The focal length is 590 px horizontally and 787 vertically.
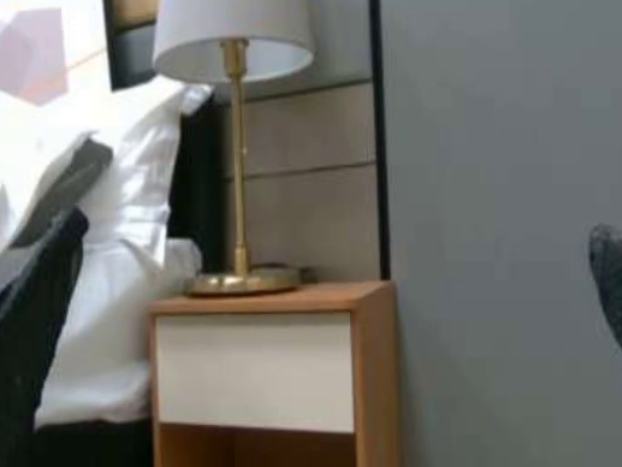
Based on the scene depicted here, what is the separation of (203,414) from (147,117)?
47.9cm

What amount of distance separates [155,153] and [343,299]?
1.627 feet

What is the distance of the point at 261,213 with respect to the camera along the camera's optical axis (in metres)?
1.276

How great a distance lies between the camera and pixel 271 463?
1.218 m

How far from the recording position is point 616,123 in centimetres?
101.8

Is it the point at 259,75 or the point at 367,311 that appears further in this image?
the point at 259,75

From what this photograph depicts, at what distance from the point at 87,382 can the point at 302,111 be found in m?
0.598

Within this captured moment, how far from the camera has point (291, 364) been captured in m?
0.918

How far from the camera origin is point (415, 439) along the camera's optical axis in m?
1.139

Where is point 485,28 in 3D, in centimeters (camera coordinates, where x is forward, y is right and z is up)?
(110.6, 32.5, 28.7)

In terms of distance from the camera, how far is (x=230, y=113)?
1.293m

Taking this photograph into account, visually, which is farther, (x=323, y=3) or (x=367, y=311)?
(x=323, y=3)

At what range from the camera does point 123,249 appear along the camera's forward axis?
1.022 metres

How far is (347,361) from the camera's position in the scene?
2.927 feet

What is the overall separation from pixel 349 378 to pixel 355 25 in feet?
1.883

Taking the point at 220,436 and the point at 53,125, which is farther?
the point at 220,436

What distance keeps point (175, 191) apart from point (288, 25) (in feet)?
1.416

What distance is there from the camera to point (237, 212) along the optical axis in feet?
3.693

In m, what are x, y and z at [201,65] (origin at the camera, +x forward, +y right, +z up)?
(1.214, -0.226, 0.262)

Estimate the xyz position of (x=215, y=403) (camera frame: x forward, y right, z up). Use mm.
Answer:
(955, -155, -208)

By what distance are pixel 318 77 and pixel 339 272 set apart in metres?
0.307
